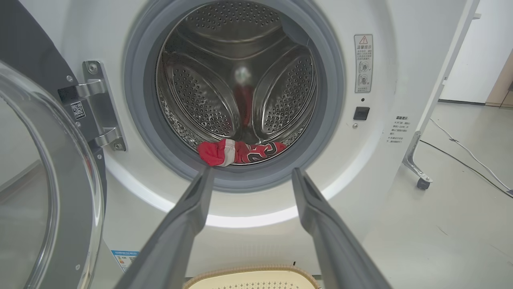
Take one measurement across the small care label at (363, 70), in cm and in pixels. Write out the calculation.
True size ≈ 8.0 cm
Endpoints: (363, 34), (364, 92)
Size in pixels = √((364 - 363)² + (92 - 34)²) = 58 px
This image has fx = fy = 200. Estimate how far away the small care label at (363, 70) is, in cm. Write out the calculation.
Distance = focal length · true size / size in pixels = 200 · 8.0 / 58 = 27.6 cm
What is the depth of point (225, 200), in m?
0.376
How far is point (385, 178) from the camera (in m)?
0.344
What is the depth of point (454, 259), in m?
0.575
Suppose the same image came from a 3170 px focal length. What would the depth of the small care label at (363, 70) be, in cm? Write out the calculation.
Distance = focal length · true size / size in pixels = 3170 · 8.0 / 58 = 437.2 cm
